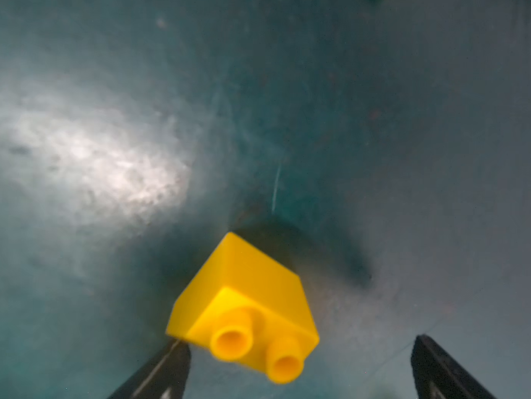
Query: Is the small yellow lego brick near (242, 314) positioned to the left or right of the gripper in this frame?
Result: Left.
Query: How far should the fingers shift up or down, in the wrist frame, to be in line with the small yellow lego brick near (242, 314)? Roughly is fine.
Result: Up 4cm.
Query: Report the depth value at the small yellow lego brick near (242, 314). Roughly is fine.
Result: 6cm.
